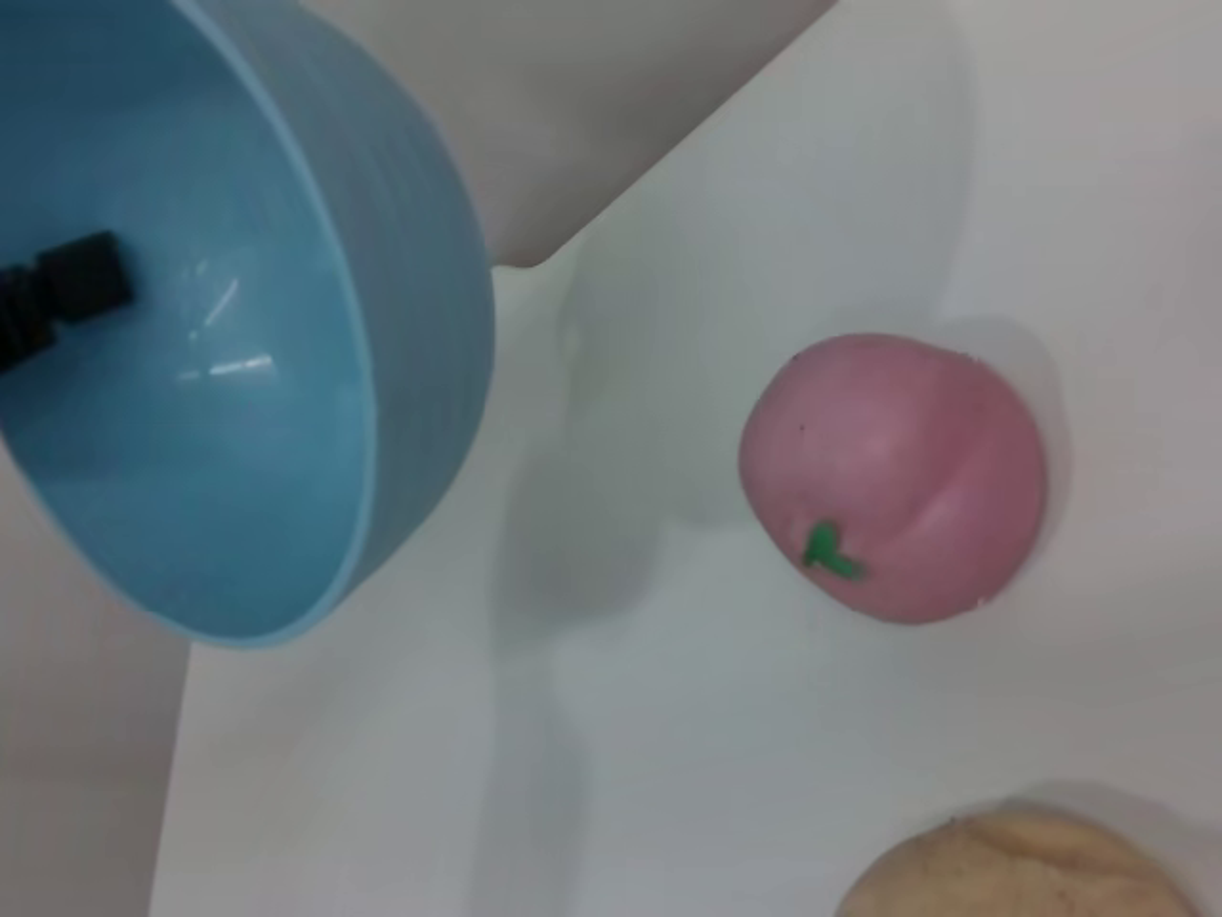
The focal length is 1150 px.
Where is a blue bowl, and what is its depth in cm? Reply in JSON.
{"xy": [239, 438], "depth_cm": 32.4}
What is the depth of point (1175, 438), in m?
0.221
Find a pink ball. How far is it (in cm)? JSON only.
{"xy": [892, 467], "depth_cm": 22.5}
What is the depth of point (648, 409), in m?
0.377
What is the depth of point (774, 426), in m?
0.245
